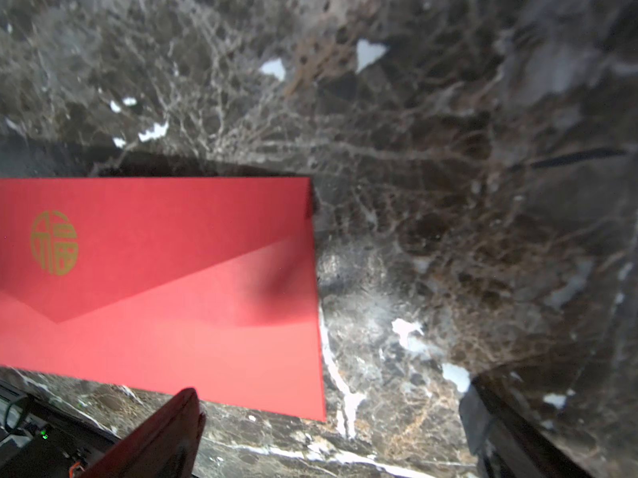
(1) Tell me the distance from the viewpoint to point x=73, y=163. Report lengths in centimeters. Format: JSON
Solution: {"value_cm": 13.7}
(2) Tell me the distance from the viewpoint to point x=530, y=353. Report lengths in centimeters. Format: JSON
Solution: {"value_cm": 7.9}
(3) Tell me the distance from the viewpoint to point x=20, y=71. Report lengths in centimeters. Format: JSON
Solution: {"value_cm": 12.8}
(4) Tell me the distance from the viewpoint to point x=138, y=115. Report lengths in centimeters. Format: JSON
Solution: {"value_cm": 10.9}
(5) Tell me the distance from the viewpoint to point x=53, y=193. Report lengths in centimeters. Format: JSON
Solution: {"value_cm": 11.4}
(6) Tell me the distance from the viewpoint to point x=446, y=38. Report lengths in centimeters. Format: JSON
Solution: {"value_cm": 6.2}
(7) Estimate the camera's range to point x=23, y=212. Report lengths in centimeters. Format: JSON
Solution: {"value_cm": 11.9}
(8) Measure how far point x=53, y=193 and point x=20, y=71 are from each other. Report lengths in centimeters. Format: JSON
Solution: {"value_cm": 6.0}
